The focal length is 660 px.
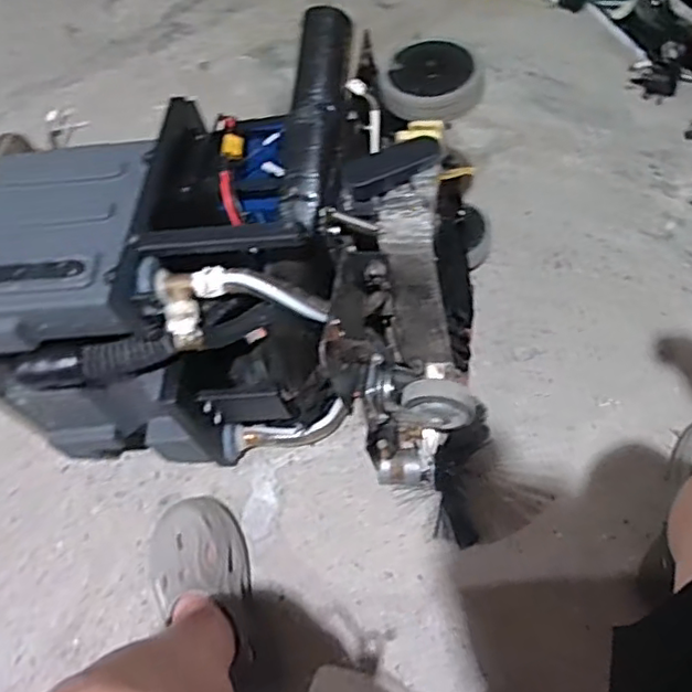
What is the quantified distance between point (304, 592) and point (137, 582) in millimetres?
239

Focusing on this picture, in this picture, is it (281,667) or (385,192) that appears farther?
(281,667)

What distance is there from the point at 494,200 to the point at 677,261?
354 mm

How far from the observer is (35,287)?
0.803m

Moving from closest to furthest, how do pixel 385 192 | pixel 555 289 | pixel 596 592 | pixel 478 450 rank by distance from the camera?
pixel 385 192
pixel 596 592
pixel 478 450
pixel 555 289

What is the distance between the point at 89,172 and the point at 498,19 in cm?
98.8

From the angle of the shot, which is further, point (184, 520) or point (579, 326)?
point (579, 326)

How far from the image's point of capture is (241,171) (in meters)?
0.918

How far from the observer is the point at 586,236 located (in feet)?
3.793

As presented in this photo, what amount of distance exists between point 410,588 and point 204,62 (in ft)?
4.184

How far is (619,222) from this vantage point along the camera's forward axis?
1148 millimetres

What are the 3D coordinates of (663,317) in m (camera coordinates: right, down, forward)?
(0.540, -0.048, 1.042)

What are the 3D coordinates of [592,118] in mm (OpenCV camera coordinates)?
(496, -458, 1246)

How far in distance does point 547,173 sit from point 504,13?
0.451 m

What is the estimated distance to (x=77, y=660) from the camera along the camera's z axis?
3.193 feet

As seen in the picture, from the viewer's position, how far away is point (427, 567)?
3.084ft

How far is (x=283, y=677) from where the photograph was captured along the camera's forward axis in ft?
2.998

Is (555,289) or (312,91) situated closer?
(312,91)

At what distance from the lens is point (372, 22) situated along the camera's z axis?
1555 millimetres

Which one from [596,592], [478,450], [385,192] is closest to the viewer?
[385,192]

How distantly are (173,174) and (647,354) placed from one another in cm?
76.5

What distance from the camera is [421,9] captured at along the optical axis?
1524 mm

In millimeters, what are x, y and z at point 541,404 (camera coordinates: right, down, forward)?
(318, 95, 1027)
